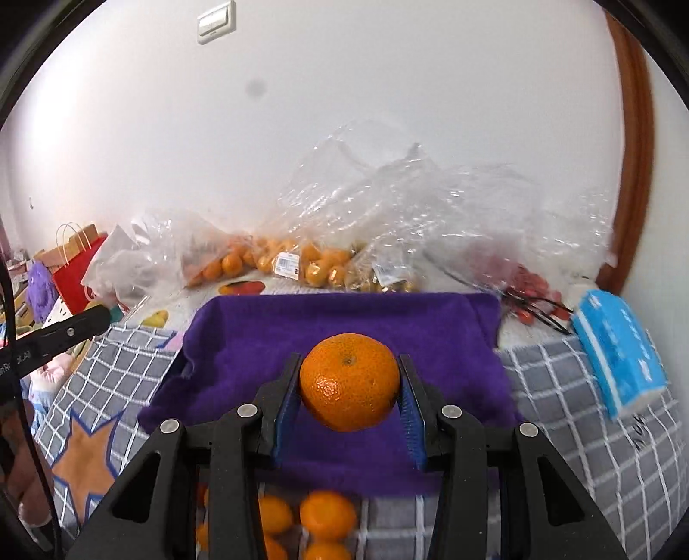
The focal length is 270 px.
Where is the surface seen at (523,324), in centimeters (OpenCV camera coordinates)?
(22.9, 4.0, 29.4)

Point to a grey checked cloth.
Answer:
(582, 409)

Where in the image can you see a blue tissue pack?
(620,348)

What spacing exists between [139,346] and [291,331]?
0.25 metres

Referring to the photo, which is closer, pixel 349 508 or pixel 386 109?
pixel 349 508

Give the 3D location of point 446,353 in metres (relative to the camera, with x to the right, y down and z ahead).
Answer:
(0.105, 0.064, 0.268)

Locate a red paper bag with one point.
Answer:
[77,267]

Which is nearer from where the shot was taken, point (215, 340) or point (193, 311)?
point (215, 340)

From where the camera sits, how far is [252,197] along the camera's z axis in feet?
1.50

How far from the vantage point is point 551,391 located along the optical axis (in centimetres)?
20.5

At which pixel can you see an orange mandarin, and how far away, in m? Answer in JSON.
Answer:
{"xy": [349, 381], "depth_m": 0.091}

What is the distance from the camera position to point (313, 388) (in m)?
0.09

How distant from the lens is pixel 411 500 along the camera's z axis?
155mm

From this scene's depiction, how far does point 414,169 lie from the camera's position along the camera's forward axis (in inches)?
14.27

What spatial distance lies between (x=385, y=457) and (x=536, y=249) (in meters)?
0.37

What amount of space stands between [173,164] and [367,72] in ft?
1.44

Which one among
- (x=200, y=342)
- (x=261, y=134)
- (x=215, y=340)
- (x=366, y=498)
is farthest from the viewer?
(x=261, y=134)

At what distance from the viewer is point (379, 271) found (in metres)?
0.36

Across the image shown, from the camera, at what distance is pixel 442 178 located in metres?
0.28

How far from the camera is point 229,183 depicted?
447 mm

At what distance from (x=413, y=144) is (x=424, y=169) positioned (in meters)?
0.05
